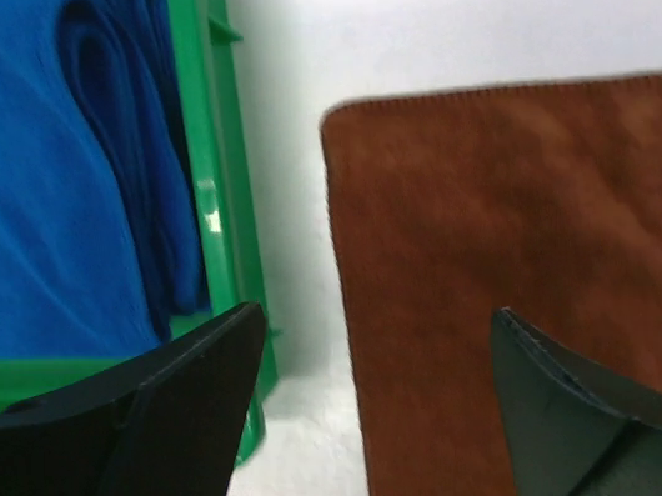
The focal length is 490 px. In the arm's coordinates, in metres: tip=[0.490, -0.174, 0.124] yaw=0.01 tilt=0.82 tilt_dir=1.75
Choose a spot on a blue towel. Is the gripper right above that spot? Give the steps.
Blue towel: at (98, 255)
Going straight down, the gripper lands at: (420, 280)
Offset right in the picture ~ -0.124 m
Offset up in the picture ~ 0.014 m
Picture right, in the arm's axes = (cos(yaw), sin(yaw)) = (cos(0.01), sin(0.01)) = (1.000, 0.010)
Picture up, in the arm's axes = (-sin(yaw), cos(yaw)) = (-0.010, 1.000)
Move = offset right * picture right + offset up * picture up = -0.124 * (1.000, 0.010) + 0.014 * (-0.010, 1.000) = (-0.124, 0.013) m
Target = tip + move = (0.490, -0.174) + (-0.124, 0.013) = (0.366, -0.161) m
Distance to move = sqrt((-0.124)**2 + 0.013**2) = 0.125 m
Lined up (within 0.02 m)? 0.125 >= 0.02, so no
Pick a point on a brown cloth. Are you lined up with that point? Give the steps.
Brown cloth: at (613, 209)
Going straight down, the gripper lands at: (420, 280)
Offset right in the picture ~ 0.090 m
Offset up in the picture ~ 0.036 m
Picture right, in the arm's axes = (cos(yaw), sin(yaw)) = (cos(0.01), sin(0.01)) = (1.000, 0.010)
Picture up, in the arm's axes = (-sin(yaw), cos(yaw)) = (-0.010, 1.000)
Move = offset right * picture right + offset up * picture up = 0.090 * (1.000, 0.010) + 0.036 * (-0.010, 1.000) = (0.090, 0.037) m
Target = tip + move = (0.490, -0.174) + (0.090, 0.037) = (0.580, -0.137) m
Distance to move = sqrt(0.090**2 + 0.037**2) = 0.097 m
Lined up (within 0.02 m)? 0.097 >= 0.02, so no
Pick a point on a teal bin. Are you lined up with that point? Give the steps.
Teal bin: at (202, 36)
Going straight down, the gripper lands at: (420, 280)
Offset right in the picture ~ -0.081 m
Offset up in the picture ~ 0.103 m
Picture right, in the arm's axes = (cos(yaw), sin(yaw)) = (cos(0.01), sin(0.01)) = (1.000, 0.010)
Picture up, in the arm's axes = (-sin(yaw), cos(yaw)) = (-0.010, 1.000)
Move = offset right * picture right + offset up * picture up = -0.081 * (1.000, 0.010) + 0.103 * (-0.010, 1.000) = (-0.082, 0.102) m
Target = tip + move = (0.490, -0.174) + (-0.082, 0.102) = (0.408, -0.072) m
Distance to move = sqrt((-0.082)**2 + 0.102**2) = 0.131 m
Lined up (within 0.02 m)? 0.131 >= 0.02, so no
